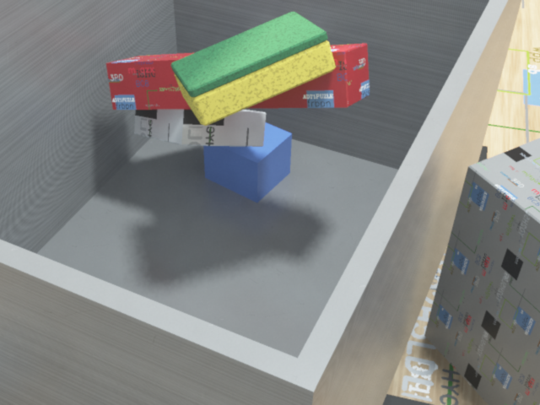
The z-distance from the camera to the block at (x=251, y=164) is 0.60 m.
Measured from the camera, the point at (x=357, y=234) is 0.60 m away.
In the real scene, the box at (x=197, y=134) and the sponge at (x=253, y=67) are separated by 0.11 m, point to point.
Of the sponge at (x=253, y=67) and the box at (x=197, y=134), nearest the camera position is the sponge.
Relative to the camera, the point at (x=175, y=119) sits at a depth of 0.54 m.
